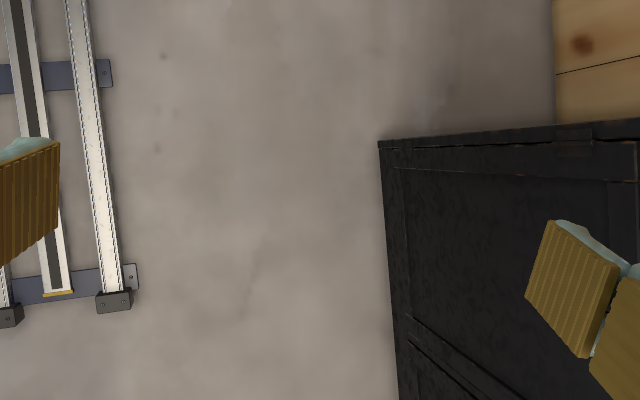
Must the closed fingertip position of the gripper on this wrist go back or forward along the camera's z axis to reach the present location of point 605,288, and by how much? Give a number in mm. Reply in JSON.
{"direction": "back", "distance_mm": 37}

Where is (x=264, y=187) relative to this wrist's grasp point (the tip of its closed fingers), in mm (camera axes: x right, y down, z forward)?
(-124, -37, 1065)

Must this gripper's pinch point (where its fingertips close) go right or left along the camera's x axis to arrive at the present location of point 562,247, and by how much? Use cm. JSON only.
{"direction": "right", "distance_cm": 8.9}

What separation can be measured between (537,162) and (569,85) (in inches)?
30.65

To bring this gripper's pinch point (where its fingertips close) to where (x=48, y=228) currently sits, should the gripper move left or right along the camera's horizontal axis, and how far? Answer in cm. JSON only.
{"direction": "left", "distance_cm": 8.9}

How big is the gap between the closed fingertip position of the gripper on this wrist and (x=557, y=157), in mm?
555

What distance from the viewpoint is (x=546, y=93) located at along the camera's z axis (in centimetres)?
141.0

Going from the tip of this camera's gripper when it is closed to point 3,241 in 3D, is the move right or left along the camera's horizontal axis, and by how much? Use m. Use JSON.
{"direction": "left", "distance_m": 0.089}

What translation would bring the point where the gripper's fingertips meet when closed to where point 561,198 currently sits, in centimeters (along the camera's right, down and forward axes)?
(30.8, -1.0, 47.8)

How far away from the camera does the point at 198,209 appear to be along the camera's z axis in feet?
4.052

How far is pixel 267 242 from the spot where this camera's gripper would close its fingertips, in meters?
1.087

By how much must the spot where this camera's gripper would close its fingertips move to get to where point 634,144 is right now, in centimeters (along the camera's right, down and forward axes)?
(32.3, -6.4, 34.7)

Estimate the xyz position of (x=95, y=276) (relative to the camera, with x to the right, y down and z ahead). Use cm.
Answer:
(-49.1, 16.7, 118.5)

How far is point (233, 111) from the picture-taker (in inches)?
48.63

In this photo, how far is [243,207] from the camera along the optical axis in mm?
1257

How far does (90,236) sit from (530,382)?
921 millimetres

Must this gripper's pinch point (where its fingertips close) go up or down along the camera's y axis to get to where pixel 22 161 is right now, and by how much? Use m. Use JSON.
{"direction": "up", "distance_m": 0.020}

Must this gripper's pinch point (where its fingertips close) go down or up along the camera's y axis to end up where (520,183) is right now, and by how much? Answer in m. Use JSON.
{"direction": "up", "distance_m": 0.031}

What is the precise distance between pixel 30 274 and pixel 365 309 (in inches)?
30.14

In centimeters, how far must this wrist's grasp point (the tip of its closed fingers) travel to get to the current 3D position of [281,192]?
107.8
